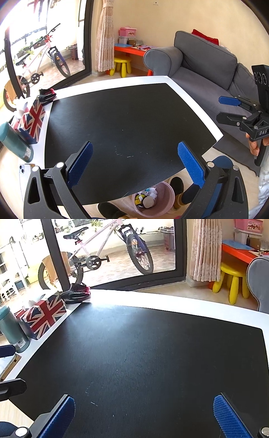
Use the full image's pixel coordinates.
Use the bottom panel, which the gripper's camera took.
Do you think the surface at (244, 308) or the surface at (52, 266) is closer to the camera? The surface at (244, 308), I think.
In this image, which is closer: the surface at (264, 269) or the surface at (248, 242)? Should be the surface at (264, 269).
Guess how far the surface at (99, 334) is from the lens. The depth is 48.3 cm.
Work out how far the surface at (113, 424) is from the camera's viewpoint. About 27.9 cm from the camera.
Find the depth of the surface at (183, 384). I'd estimate 32.4 cm.
